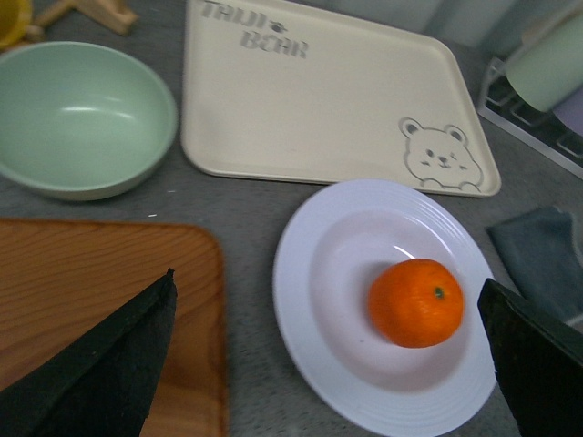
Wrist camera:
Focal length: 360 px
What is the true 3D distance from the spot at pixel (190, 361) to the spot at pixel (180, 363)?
0.3 inches
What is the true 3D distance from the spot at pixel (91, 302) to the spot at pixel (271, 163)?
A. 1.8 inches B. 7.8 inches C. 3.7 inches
B. 7.8 inches
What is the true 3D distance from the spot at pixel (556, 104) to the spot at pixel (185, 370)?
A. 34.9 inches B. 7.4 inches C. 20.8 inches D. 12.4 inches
C. 20.8 inches
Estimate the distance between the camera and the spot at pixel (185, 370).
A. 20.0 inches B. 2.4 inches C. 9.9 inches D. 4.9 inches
C. 9.9 inches
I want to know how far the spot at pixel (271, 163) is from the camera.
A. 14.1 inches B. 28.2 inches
A. 14.1 inches
